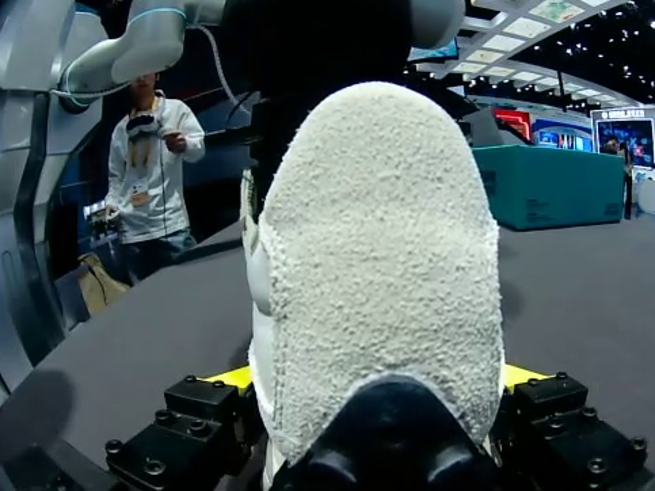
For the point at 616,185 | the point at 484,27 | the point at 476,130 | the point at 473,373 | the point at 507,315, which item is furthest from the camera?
the point at 484,27

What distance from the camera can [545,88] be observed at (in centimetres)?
474.3

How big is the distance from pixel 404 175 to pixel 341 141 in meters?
0.017

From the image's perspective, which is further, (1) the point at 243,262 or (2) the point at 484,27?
(2) the point at 484,27

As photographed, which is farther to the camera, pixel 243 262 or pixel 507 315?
pixel 243 262

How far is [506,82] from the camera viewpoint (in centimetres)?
509.5

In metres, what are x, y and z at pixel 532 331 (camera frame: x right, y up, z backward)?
(0.134, -0.057, -0.149)

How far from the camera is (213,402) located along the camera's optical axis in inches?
2.66

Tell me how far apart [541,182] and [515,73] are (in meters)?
7.305

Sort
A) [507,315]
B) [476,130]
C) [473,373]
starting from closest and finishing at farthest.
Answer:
[473,373] < [507,315] < [476,130]

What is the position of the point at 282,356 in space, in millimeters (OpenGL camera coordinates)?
(-11, -25, -63)

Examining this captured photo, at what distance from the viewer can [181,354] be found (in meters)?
0.191

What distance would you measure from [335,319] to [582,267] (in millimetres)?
312

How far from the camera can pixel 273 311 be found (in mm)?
66

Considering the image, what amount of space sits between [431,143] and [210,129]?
2.990 metres

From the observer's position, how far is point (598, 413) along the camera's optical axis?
0.070 meters

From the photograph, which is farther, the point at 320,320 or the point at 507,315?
the point at 507,315

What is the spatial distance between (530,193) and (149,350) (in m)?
0.527

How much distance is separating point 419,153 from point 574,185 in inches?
19.49

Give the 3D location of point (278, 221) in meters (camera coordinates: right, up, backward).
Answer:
(-0.012, 0.006, -0.068)

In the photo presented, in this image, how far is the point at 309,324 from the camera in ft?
0.203

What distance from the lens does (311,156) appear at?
0.222 feet

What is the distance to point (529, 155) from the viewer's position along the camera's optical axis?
0.349 metres
